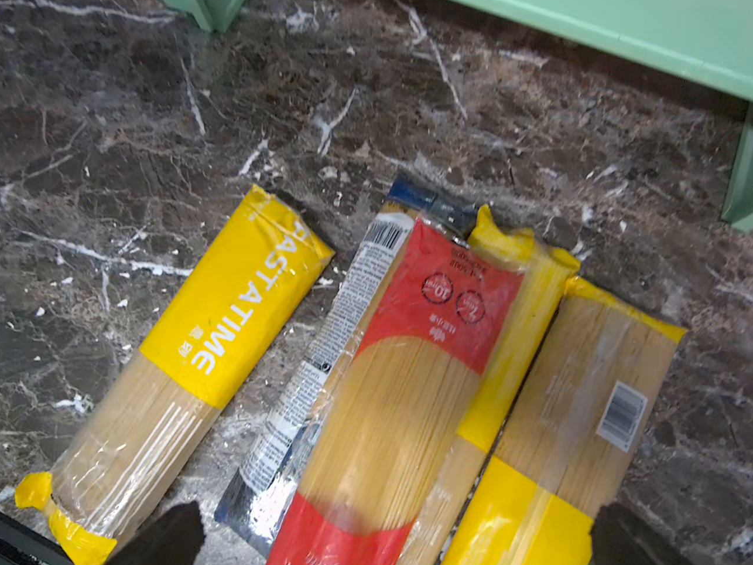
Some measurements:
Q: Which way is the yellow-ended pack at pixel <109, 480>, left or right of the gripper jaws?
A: left
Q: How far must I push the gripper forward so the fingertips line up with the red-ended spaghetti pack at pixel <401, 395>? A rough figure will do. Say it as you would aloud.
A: thirteen centimetres
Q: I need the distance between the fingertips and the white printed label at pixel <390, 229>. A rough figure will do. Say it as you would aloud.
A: twenty-three centimetres
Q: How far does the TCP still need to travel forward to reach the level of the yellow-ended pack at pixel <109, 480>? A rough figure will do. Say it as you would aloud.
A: thirteen centimetres
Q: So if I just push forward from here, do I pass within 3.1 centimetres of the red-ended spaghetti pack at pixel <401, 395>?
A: no
